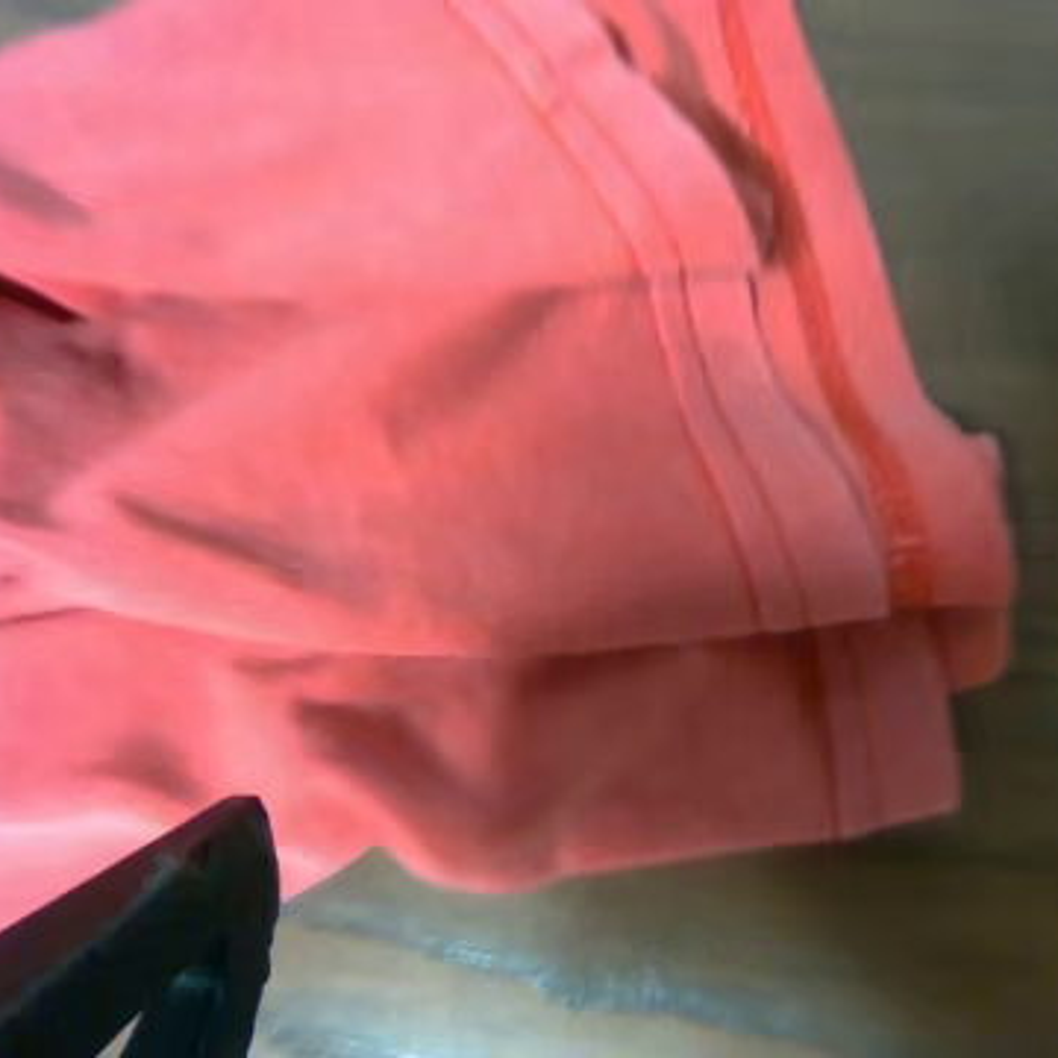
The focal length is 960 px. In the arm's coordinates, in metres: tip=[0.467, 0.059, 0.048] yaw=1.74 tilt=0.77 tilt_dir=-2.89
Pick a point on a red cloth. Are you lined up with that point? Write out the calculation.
Red cloth: pixel (454, 533)
Going straight down, the gripper lands at: (702, 868)
Offset right in the image ≈ -0.042 m
Offset up in the image ≈ 0.055 m
Image right, in the arm's axes = (cos(yaw), sin(yaw)) = (cos(1.74), sin(1.74)) = (-0.168, 0.986)
Image up, in the arm's axes = (-sin(yaw), cos(yaw)) = (-0.986, -0.168)
Move = offset right · image right + offset up · image up = -0.042 · (-0.168, 0.986) + 0.055 · (-0.986, -0.168) = (-0.047, -0.051) m
New position = tip + move = (0.467, 0.059) + (-0.047, -0.051) = (0.420, 0.008) m
Length of the move = √((-0.047)² + (-0.051)²) = 0.069 m
Lined up (within 0.02 m)? 0.069 ≥ 0.02, so no
